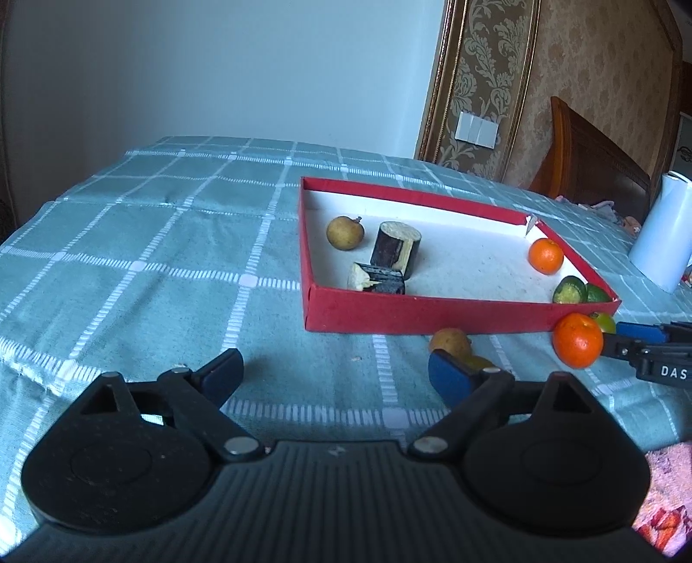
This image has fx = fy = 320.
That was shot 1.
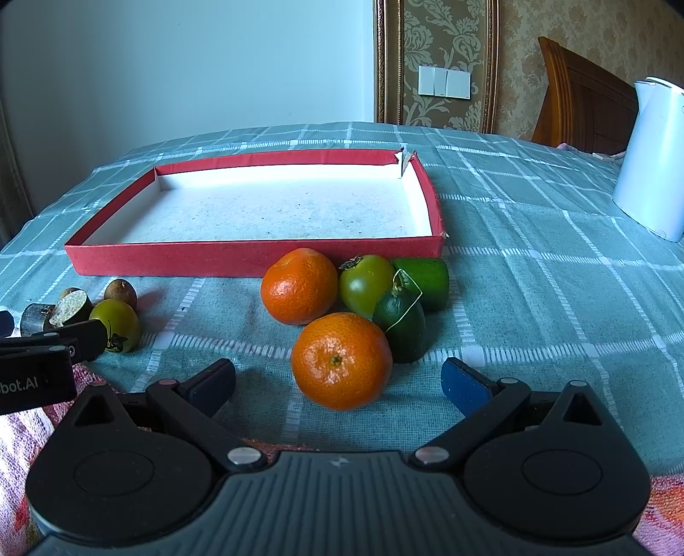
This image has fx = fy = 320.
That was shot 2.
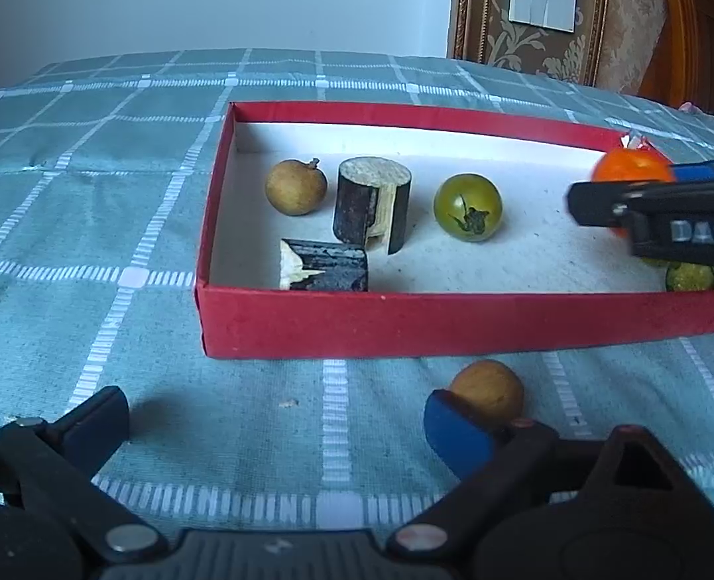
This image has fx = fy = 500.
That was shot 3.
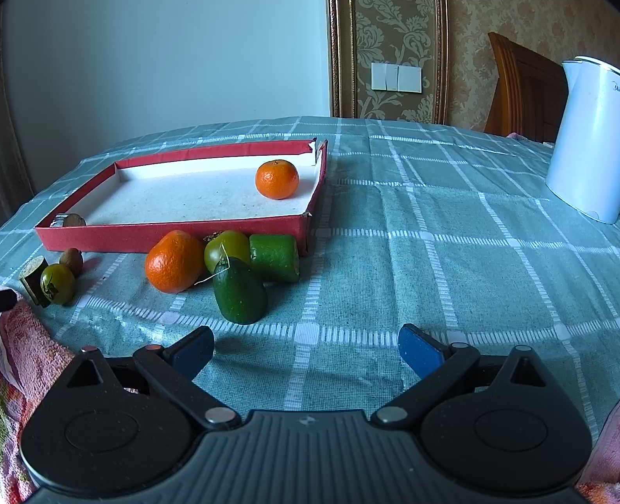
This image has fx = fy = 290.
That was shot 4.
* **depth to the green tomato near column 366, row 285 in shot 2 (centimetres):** 17
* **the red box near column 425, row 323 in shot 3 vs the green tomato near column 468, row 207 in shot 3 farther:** green tomato
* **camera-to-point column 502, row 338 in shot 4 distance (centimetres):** 15
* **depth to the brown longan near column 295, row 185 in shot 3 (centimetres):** 24
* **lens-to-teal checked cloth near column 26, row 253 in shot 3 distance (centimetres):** 21
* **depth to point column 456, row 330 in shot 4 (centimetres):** 16
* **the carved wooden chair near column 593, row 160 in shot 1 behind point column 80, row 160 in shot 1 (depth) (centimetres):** 46
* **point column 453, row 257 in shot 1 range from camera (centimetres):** 30
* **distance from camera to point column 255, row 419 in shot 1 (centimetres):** 14
